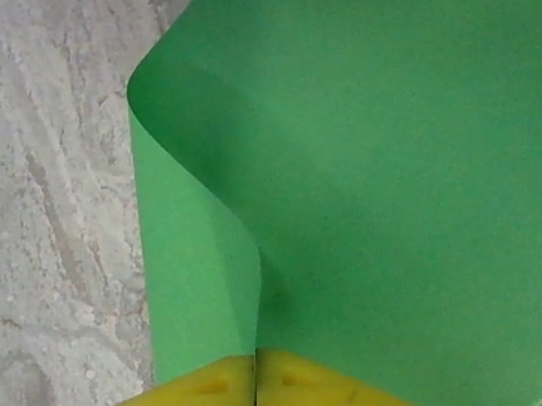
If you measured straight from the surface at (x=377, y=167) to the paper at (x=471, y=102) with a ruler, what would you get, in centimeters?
About 1.9cm apart.

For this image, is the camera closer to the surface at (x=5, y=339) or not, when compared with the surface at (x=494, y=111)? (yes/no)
No.

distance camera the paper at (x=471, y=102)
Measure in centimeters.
Looks like 9.4cm.

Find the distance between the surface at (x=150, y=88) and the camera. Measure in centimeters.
The depth is 13.2cm.

